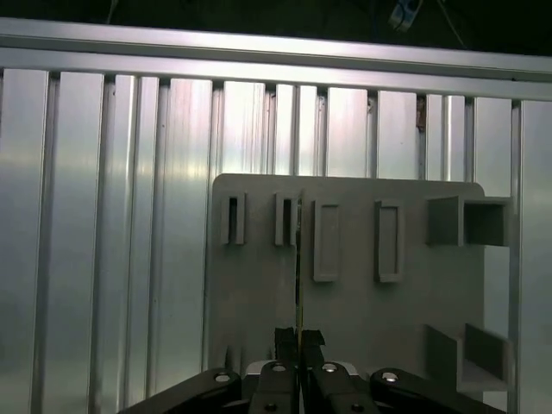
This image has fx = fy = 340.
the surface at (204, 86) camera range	0.257 m
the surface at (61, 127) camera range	0.249 m
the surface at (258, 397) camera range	0.094 m
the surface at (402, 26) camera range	1.107 m
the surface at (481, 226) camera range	0.242 m
